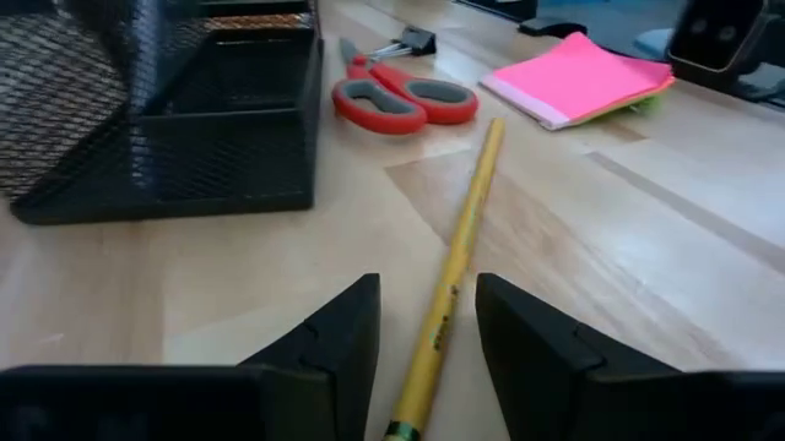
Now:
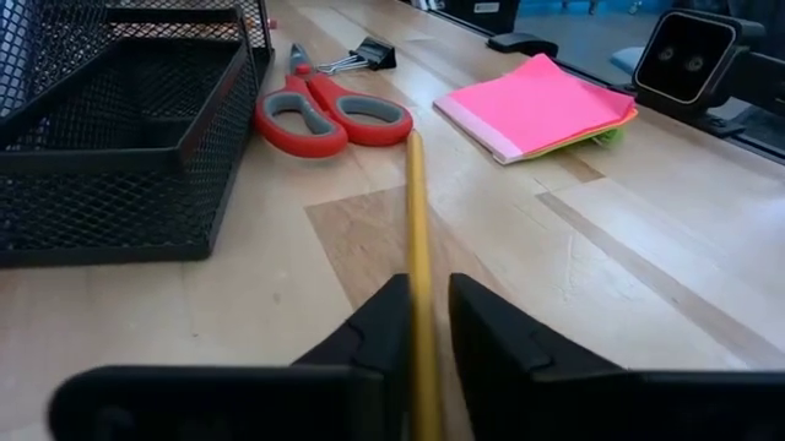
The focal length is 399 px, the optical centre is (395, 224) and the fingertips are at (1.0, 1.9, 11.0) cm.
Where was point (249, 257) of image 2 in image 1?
[347, 208]
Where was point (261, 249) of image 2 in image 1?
[356, 201]
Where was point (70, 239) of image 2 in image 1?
[204, 191]
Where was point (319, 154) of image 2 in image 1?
[399, 130]
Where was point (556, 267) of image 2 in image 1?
[612, 210]
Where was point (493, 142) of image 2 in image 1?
[540, 112]
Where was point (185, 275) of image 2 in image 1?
[296, 221]
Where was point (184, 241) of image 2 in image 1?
[296, 192]
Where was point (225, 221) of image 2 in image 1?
[317, 180]
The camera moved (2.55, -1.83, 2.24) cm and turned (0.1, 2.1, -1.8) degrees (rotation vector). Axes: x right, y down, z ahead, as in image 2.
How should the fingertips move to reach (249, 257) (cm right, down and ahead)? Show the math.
Same point in image 1: (347, 208)
Lens distortion: small
Corrected for the turn = (347, 208) rotated by (-0.1, -2.1, 1.8) degrees = (333, 207)
Parallax in x = 333 − 249 = 84 px
Pixels from centre = 333 − 395 = -62 px
Depth = (focal length × move right − pixels from centre × move ahead) / parallax = (399 × 2.55 − (-62) × 2.24) / 84 = (1017.45 − (-138.88)) / 84 = 1156.33 / 84 = 13.8 cm
Right of the camera = (x − centre x) × depth / focal length = (249 − 395) × 13.8 / 399 = -5.0 cm
Down from the camera = (y − centre y) × depth / focal length = (257 − 224) × 13.8 / 399 = 1.1 cm
Offset = (right, down, depth) − fingertips = (-5.0, 1.1, 13.8) − (1.0, 1.9, 11.0) = (-6.0, -0.8, 2.8) cm
Between the fingers? no
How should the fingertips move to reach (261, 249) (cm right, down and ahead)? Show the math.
Same point in image 1: (356, 201)
Lens distortion: small
Corrected for the turn = (356, 201) rotated by (-0.1, -2.1, 1.8) degrees = (342, 200)
Parallax in x = 342 − 261 = 81 px
Pixels from centre = 342 − 395 = -53 px
Depth = (focal length × move right − pixels from centre × move ahead) / parallax = (399 × 2.55 − (-53) × 2.24) / 81 = (1017.45 − (-118.72)) / 81 = 1136.17 / 81 = 14.0 cm
Right of the camera = (x − centre x) × depth / focal length = (261 − 395) × 14.0 / 399 = -4.7 cm
Down from the camera = (y − centre y) × depth / focal length = (249 − 224) × 14.0 / 399 = 0.9 cm
Offset = (right, down, depth) − fingertips = (-4.7, 0.9, 14.0) − (1.0, 1.9, 11.0) = (-5.7, -1.0, 3.0) cm
Between the fingers? no
